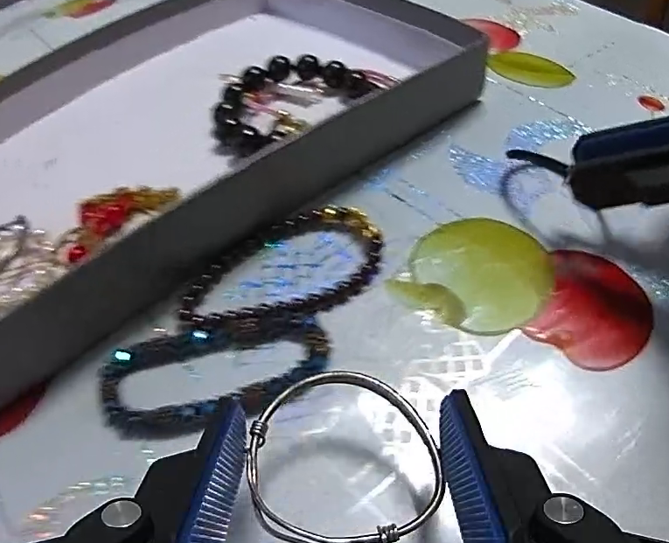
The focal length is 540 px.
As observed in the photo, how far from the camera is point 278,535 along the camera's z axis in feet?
0.424

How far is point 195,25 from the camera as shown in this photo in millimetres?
325

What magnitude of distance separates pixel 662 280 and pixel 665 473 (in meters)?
0.079

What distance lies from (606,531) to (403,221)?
0.151 metres

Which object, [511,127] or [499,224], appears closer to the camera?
[499,224]

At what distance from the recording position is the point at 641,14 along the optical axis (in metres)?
2.263

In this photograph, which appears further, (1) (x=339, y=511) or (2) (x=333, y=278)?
(2) (x=333, y=278)

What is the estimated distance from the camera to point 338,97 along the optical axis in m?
0.268

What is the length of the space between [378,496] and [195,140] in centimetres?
18.6

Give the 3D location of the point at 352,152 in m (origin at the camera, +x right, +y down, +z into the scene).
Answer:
(0.007, -0.048, 0.214)

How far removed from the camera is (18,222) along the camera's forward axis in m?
0.213

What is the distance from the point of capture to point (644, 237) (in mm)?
194

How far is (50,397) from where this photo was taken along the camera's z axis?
16.1cm

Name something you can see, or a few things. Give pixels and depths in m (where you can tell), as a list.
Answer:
- black bead bracelet (275,93)
- silver wire bangle (345,540)
- grey tray (188,260): 0.184 m

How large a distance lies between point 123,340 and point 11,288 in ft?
0.207

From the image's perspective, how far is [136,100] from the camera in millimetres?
283

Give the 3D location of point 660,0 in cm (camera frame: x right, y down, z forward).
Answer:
(73.2, -61.7, 94.2)

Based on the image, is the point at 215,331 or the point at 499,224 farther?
the point at 499,224
